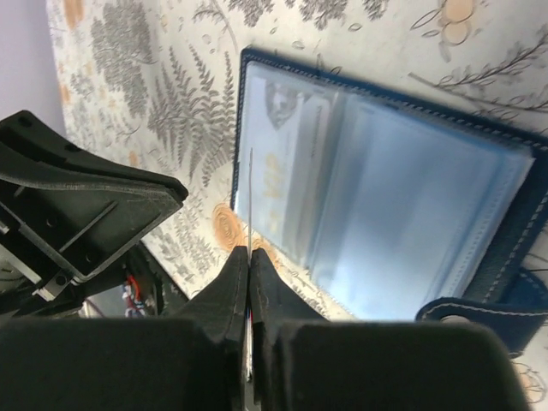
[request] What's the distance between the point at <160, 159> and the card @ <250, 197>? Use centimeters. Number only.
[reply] 14.4
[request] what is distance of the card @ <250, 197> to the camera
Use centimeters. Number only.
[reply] 22.2
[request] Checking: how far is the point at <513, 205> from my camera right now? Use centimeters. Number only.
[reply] 12.0
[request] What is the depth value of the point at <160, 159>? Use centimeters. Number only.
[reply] 33.0
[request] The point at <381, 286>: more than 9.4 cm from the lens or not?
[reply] yes
